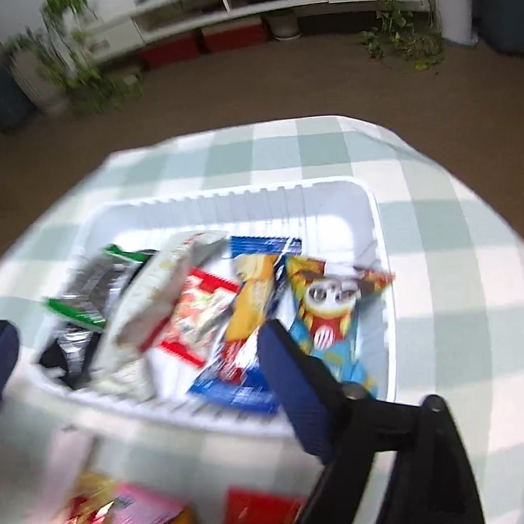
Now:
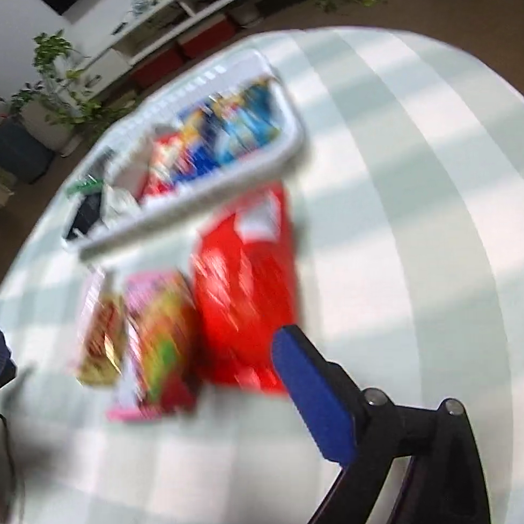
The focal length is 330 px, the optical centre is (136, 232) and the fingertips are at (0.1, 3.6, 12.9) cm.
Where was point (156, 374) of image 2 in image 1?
out of view
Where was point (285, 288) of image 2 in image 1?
out of view
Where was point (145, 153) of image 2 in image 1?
[172, 289]
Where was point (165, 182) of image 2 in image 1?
[190, 345]
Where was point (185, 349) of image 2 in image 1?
out of view
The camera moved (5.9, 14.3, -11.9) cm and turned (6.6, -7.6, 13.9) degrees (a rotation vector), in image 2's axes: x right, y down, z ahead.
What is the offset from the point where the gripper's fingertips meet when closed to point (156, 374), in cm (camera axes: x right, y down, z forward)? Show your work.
Match in image 1: out of view, so can't triangulate
Depth ≈ 16.2 cm
Right of the camera ≈ 1.1 cm
Down from the camera ≈ 7.4 cm
From the fingertips = (right, down, depth) − fingertips = (1.1, 7.4, 16.2) − (0.1, 3.6, 12.9) = (1.0, 3.8, 3.3) cm
Would the fingertips close on that exact spot? no
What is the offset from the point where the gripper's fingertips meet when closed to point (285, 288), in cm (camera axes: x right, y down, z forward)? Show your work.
Match in image 1: out of view, so can't triangulate
Depth ≈ 16.8 cm
Right of the camera ≈ 8.2 cm
Down from the camera ≈ 3.1 cm
From the fingertips = (right, down, depth) − fingertips = (8.2, 3.1, 16.8) − (0.1, 3.6, 12.9) = (8.1, -0.5, 3.9) cm
Would the fingertips close on that exact spot? no
